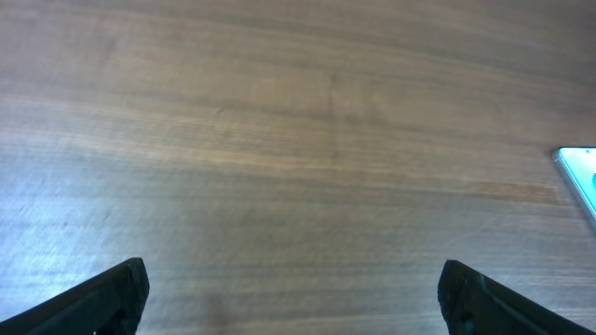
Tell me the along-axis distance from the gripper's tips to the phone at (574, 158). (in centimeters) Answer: approximately 16.7 centimeters
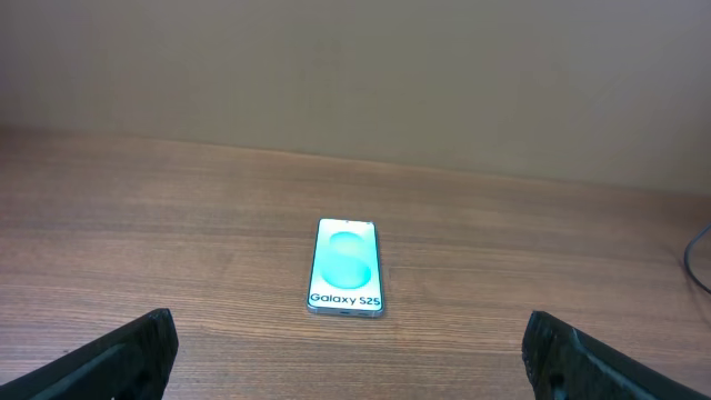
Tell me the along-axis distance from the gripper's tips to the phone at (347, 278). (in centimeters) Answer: approximately 21.2 centimeters
